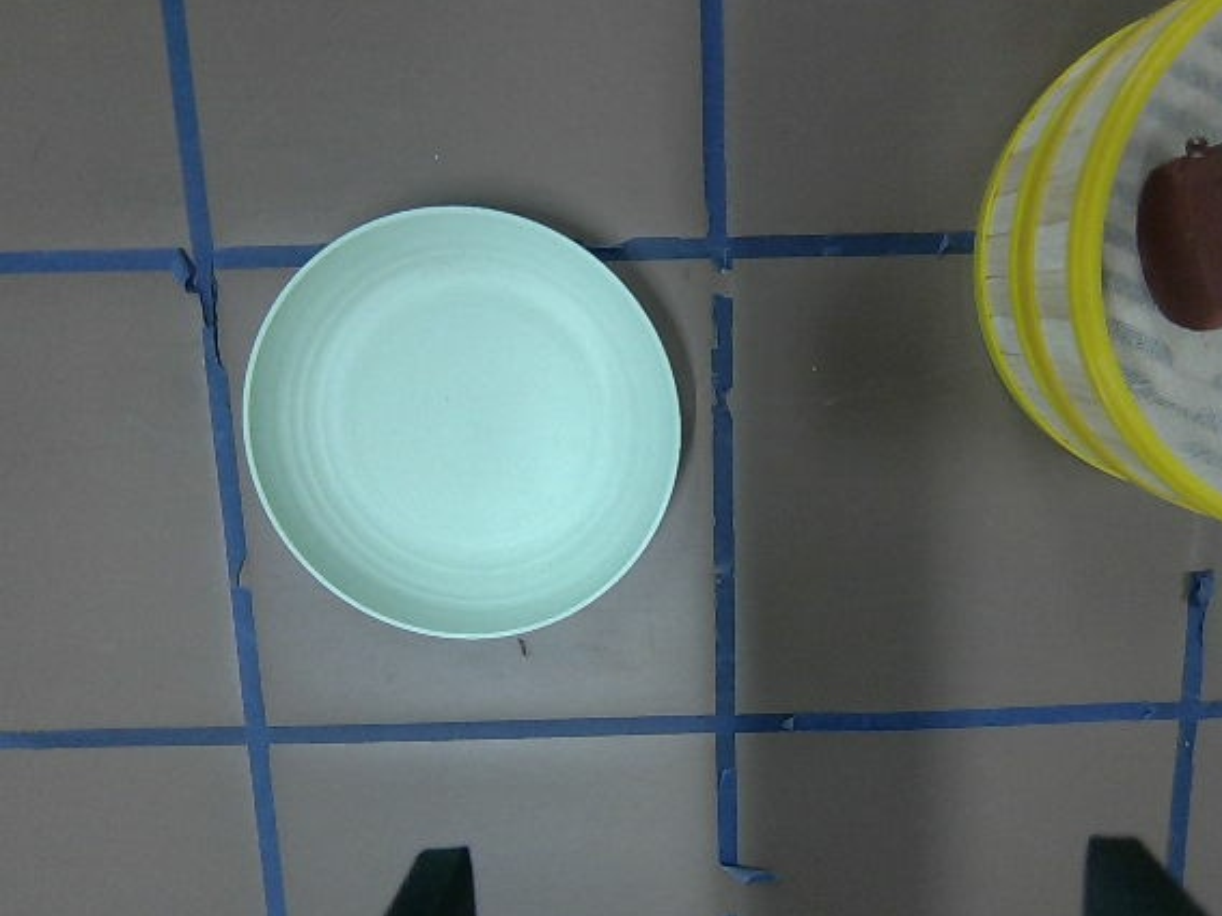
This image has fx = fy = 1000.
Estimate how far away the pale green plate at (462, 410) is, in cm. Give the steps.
Actual size ~ 20.0 cm
Edges: (306, 267), (618, 579)
Size in pixels = sqrt((618 - 306)**2 + (579 - 267)**2) = 441 px
Depth = focal length * actual size / size in pixels = 1000 * 20.0 / 441 = 45.4 cm
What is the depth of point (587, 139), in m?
0.462
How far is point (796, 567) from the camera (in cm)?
50.5
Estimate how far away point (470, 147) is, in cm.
46.2
